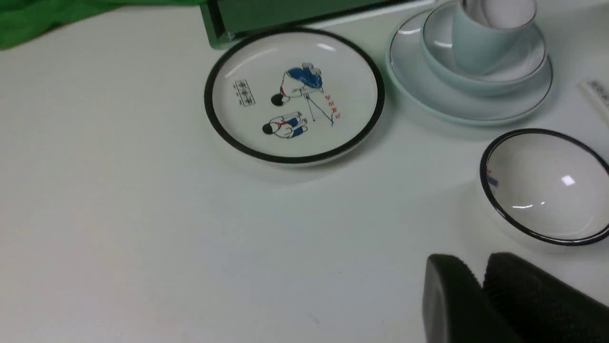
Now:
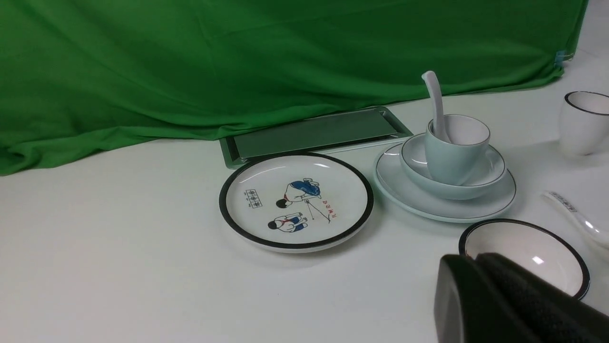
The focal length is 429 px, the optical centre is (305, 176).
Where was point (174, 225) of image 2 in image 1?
[155, 127]
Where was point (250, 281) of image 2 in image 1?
[245, 198]
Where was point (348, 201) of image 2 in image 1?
[355, 96]
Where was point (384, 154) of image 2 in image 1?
[401, 32]
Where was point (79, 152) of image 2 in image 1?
[33, 29]
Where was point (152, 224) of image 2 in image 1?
[131, 126]
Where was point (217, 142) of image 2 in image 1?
[197, 9]
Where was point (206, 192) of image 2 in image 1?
[189, 83]
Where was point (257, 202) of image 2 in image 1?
[249, 98]
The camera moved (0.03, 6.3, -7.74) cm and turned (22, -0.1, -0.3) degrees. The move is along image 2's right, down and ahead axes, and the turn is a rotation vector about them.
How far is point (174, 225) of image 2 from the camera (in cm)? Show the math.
Same point in image 1: (155, 127)
Lens distortion: small
Corrected for the turn = (155, 127) rotated by (-22, 0.1, 0.3) degrees = (151, 294)
Disparity in y = 294 - 225 = 69 px
Pixels from centre = 294 - 176 = 118 px
Depth = (focal length * move down - pixels from centre * move ahead) / disparity = (429 * 6.3 - 118 * (-7.74)) / 69 = (2702.7 - (-913.32)) / 69 = 3616.02 / 69 = 52.4 cm
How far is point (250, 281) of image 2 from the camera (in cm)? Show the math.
Same point in image 1: (245, 198)
Lens distortion: small
Corrected for the turn = (245, 198) rotated by (-22, 0.1, 0.3) degrees = (239, 375)
Disparity in y = 375 - 281 = 94 px
Pixels from centre = 375 - 176 = 199 px
Depth = (focal length * move down - pixels from centre * move ahead) / disparity = (429 * 6.3 - 199 * (-7.74)) / 94 = (2702.7 - (-1540.26)) / 94 = 4242.96 / 94 = 45.1 cm
